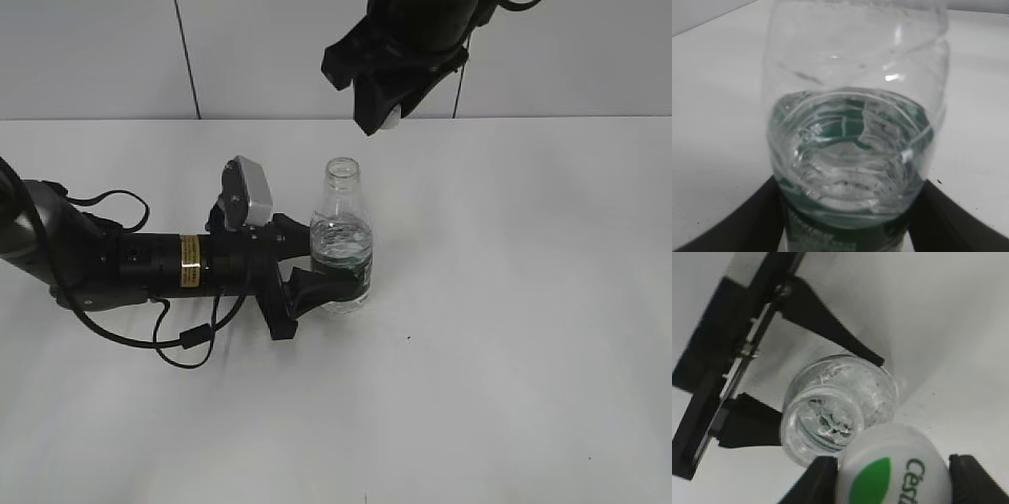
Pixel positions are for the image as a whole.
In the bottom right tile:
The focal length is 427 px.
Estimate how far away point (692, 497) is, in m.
0.326
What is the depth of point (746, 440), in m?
0.249
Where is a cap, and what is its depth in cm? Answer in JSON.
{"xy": [893, 489], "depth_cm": 10.8}
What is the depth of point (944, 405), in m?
0.311
